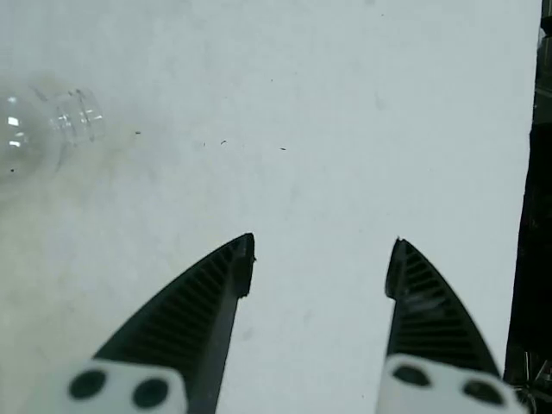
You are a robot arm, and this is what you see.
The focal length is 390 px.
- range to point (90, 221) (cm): 17.5
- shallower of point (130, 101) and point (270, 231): point (130, 101)
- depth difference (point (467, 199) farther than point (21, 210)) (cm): 16.0
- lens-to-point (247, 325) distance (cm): 21.7
